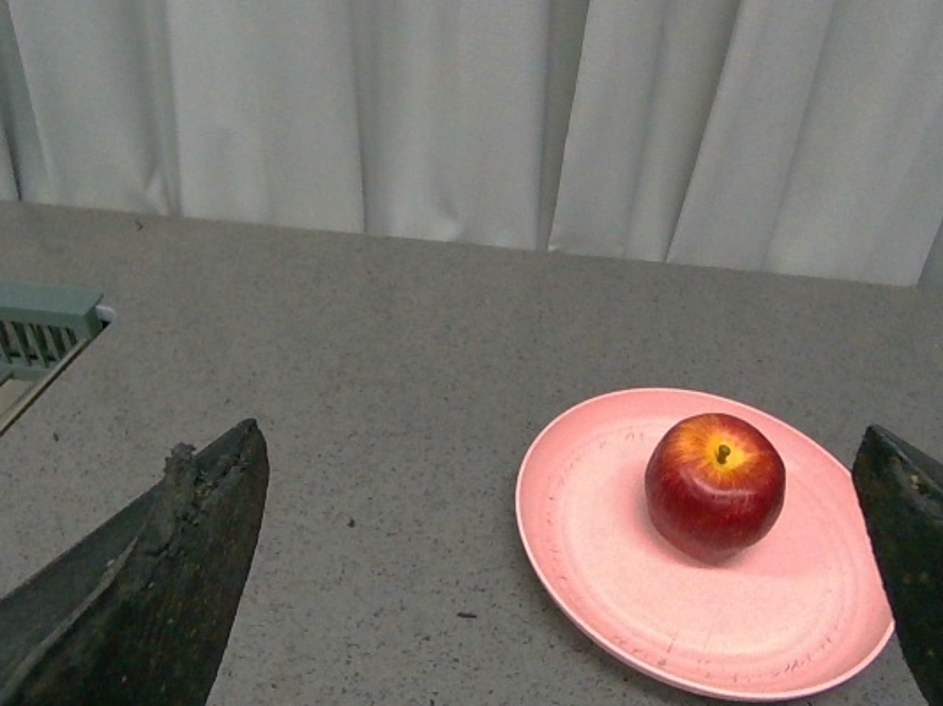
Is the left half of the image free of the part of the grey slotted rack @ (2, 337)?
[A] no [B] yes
A
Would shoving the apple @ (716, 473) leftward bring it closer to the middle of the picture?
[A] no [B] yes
B
